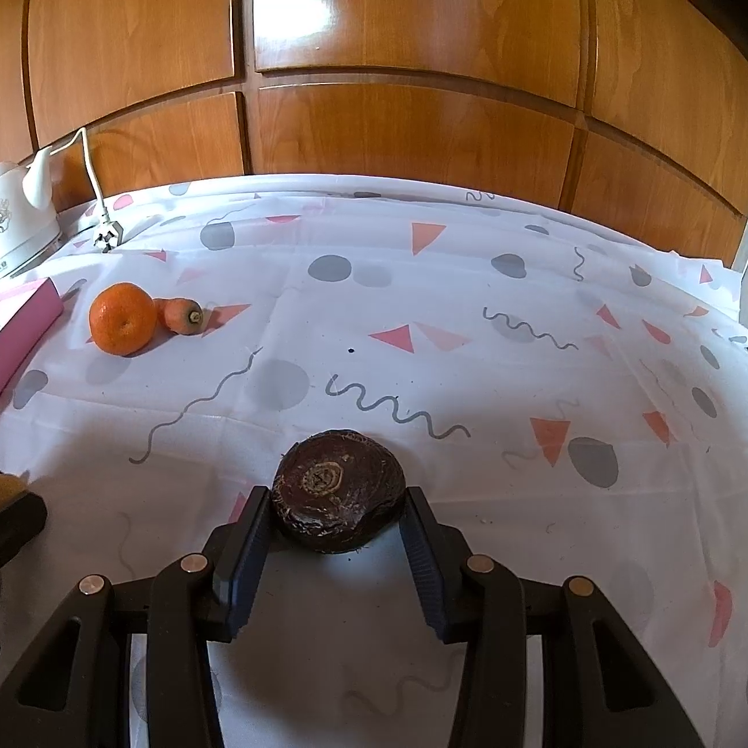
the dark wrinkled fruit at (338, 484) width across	4.1 cm.
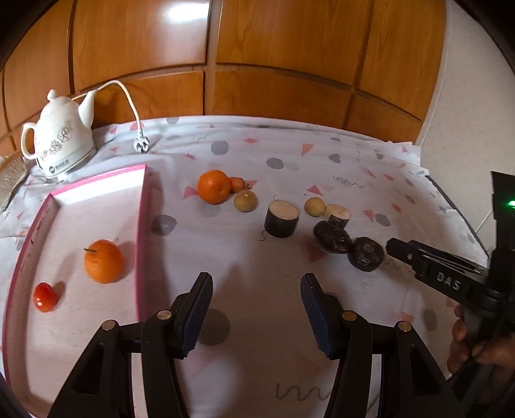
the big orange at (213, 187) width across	3.9 cm.
